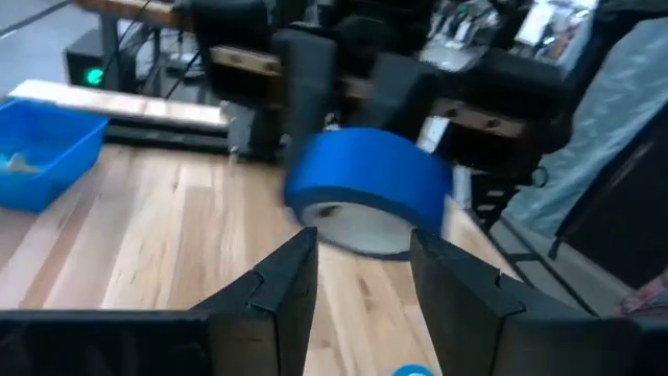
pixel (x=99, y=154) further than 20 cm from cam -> yes
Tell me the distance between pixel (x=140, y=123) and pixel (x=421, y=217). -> 56.4 cm
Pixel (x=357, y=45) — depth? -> 17.5 cm
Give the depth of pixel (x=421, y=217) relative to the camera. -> 11.6 cm
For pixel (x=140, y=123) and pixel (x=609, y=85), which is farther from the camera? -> pixel (x=609, y=85)
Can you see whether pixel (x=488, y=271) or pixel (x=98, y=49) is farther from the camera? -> pixel (x=98, y=49)
